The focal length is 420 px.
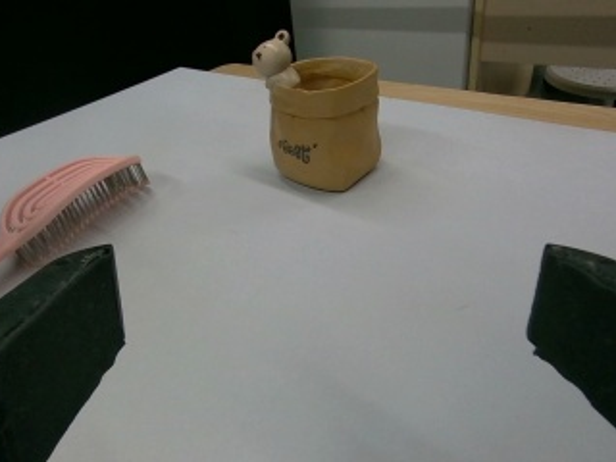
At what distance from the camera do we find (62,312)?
6.8cm

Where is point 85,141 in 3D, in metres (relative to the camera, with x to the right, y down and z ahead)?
(-0.258, -0.104, 0.468)

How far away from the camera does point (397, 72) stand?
5.076ft

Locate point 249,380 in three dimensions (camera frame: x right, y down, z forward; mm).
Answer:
(-27, 68, 189)

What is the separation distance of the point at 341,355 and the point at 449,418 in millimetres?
52

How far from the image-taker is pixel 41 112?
3.726 ft

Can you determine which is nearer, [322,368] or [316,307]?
[322,368]

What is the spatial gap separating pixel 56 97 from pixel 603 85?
186.1 centimetres

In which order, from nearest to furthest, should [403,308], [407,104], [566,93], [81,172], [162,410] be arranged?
[162,410], [403,308], [81,172], [407,104], [566,93]

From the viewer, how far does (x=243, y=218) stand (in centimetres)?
29.8

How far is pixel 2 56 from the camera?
1025 millimetres

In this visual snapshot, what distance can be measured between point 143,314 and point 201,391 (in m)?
0.068

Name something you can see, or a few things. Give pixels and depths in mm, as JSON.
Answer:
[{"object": "brush", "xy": [74, 205], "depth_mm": 304}]

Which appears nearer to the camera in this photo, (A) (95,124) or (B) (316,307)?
(B) (316,307)

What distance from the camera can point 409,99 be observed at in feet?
1.553

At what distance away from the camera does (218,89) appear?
558mm

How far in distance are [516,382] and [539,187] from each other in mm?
156

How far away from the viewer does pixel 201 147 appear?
1.341 feet
